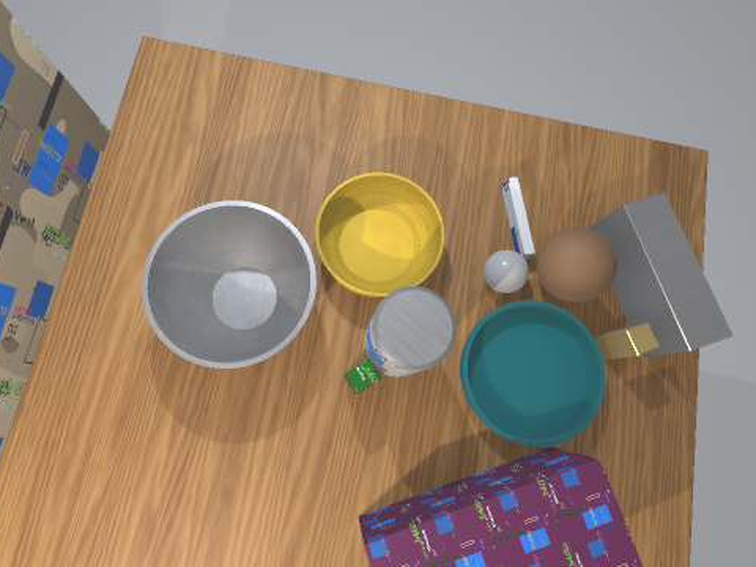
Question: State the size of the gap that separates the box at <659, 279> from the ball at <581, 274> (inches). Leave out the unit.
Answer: 0.5

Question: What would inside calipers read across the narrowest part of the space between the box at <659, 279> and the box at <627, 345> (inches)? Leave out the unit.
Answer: 0.7

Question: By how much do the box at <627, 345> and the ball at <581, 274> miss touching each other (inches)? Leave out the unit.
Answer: 1.5

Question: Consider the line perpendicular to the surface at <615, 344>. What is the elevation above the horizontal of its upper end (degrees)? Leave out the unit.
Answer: 1

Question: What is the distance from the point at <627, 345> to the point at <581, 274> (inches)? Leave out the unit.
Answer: 3.1

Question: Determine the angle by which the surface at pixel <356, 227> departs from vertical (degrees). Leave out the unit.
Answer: 89

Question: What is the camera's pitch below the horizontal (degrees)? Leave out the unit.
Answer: 77

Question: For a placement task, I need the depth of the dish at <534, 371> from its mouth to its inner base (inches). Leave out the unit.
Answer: 0.9

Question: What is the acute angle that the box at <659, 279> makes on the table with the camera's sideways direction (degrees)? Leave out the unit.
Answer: 71

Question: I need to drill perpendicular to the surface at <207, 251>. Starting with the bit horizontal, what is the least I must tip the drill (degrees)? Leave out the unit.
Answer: 34

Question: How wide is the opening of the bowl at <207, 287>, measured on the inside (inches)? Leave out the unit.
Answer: 5.5

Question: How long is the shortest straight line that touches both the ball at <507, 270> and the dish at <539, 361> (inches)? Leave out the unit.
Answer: 0.4

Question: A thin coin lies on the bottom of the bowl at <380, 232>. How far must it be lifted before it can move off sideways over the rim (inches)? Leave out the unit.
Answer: 1.6

